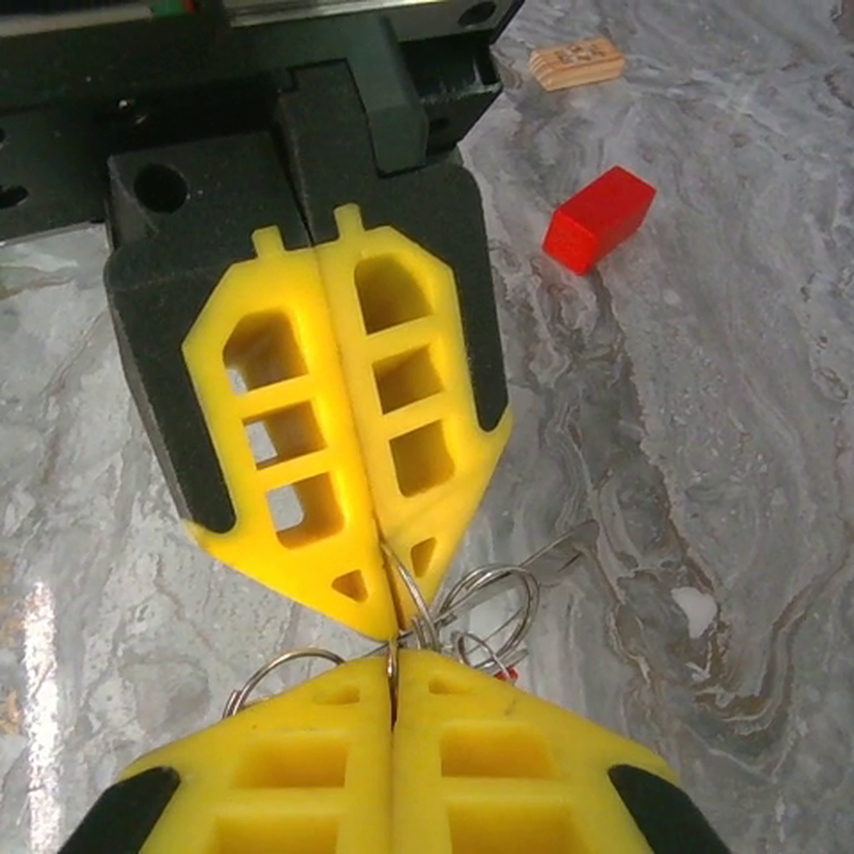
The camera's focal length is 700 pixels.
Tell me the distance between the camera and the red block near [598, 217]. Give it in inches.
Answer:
It's about 14.8 inches away.
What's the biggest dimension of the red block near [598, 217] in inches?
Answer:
About 2.6 inches, I think.
